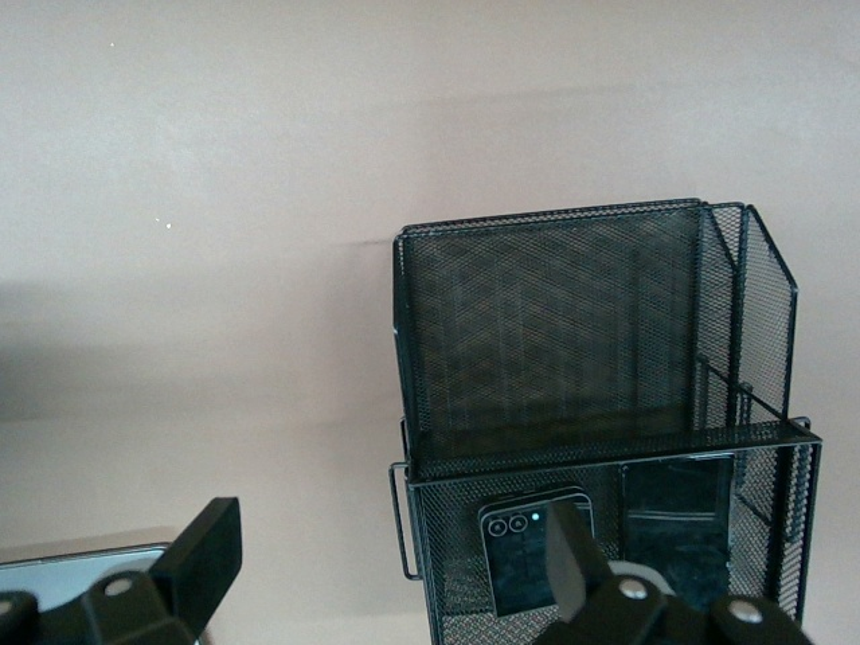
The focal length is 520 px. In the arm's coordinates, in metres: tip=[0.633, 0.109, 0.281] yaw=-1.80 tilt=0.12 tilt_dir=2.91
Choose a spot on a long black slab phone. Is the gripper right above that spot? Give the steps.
Long black slab phone: at (680, 516)
Where the gripper would land: (417, 319)
Offset right in the picture ≈ 0.171 m
Offset up in the picture ≈ -0.104 m
Picture right, in the arm's axes = (cos(yaw), sin(yaw)) = (cos(-1.80), sin(-1.80)) = (-0.227, -0.974)
Picture up, in the arm's axes = (-sin(yaw), cos(yaw)) = (0.974, -0.227)
Move = offset right * picture right + offset up * picture up = 0.171 * (-0.227, -0.974) + (-0.104) * (0.974, -0.227) = (-0.140, -0.143) m
New position = tip + move = (0.633, 0.109) + (-0.140, -0.143) = (0.493, -0.034) m
Distance to move = sqrt((-0.140)^2 + (-0.143)^2) = 0.200 m
Lined up (within 0.02 m)? 0.200 >= 0.02, so no
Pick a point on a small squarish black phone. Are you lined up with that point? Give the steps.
Small squarish black phone: at (527, 546)
Where the gripper would land: (417, 319)
Offset right in the picture ≈ 0.071 m
Offset up in the picture ≈ -0.121 m
Picture right, in the arm's axes = (cos(yaw), sin(yaw)) = (cos(-1.80), sin(-1.80)) = (-0.227, -0.974)
Picture up, in the arm's axes = (-sin(yaw), cos(yaw)) = (0.974, -0.227)
Move = offset right * picture right + offset up * picture up = 0.071 * (-0.227, -0.974) + (-0.121) * (0.974, -0.227) = (-0.134, -0.042) m
New position = tip + move = (0.633, 0.109) + (-0.134, -0.042) = (0.499, 0.067) m
Distance to move = sqrt((-0.134)^2 + (-0.042)^2) = 0.140 m
Lined up (within 0.02 m)? 0.140 >= 0.02, so no
